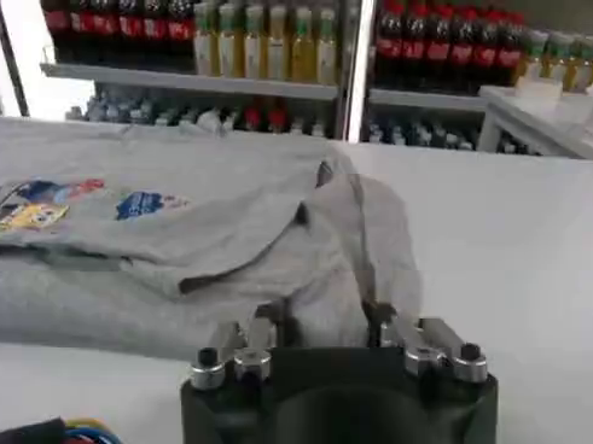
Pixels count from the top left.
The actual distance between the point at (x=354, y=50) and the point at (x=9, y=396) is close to 105.0cm.
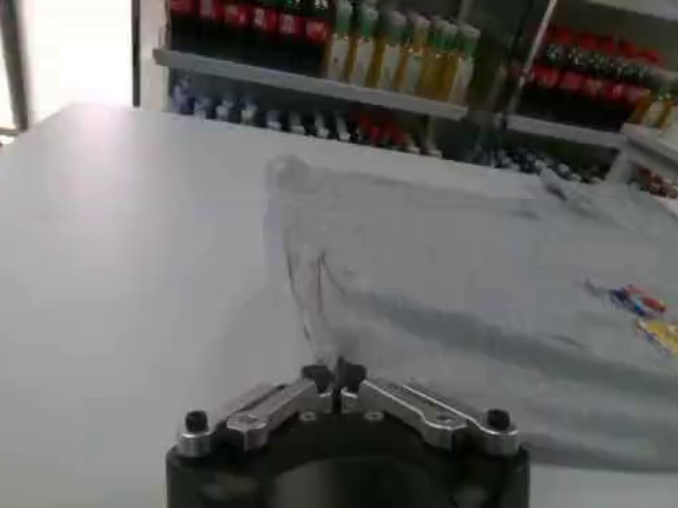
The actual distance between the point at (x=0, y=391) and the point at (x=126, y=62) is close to 185.2cm.
